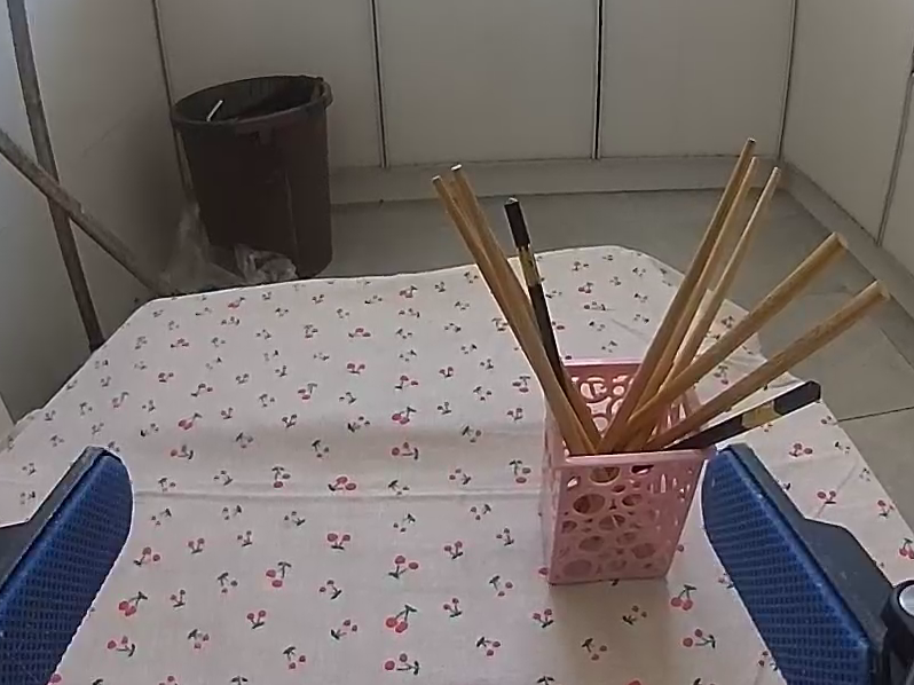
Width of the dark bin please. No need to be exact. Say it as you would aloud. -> Twenty-two centimetres
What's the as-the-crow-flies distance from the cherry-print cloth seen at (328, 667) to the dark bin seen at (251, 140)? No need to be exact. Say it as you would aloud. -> Eighty-one centimetres
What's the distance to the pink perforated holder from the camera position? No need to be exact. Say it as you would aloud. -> Thirty-two centimetres
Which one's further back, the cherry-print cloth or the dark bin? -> The dark bin
